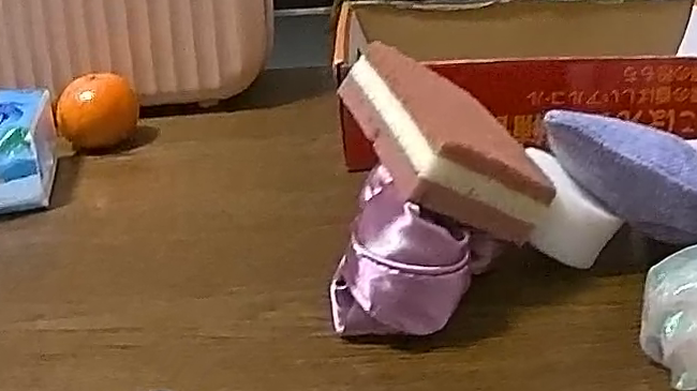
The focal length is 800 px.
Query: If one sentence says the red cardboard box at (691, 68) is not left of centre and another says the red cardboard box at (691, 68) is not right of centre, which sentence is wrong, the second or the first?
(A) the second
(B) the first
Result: A
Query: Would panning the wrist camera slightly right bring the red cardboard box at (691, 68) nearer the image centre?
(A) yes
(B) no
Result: A
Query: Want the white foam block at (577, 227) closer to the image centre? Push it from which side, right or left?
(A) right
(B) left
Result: A
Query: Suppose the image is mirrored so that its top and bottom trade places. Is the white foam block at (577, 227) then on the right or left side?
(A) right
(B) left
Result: A
